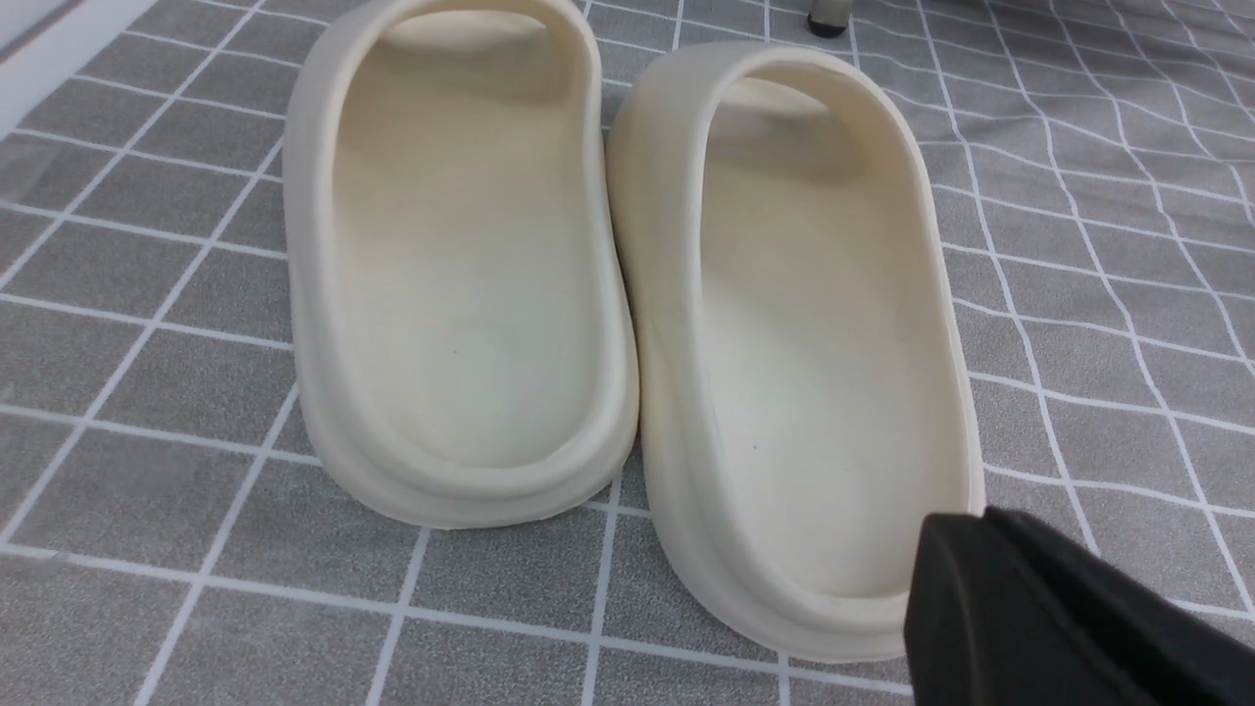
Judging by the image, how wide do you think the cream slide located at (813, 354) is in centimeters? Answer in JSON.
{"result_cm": 9.4}
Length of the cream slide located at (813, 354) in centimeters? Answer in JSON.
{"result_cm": 17.2}
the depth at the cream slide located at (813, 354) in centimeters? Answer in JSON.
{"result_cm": 27.7}
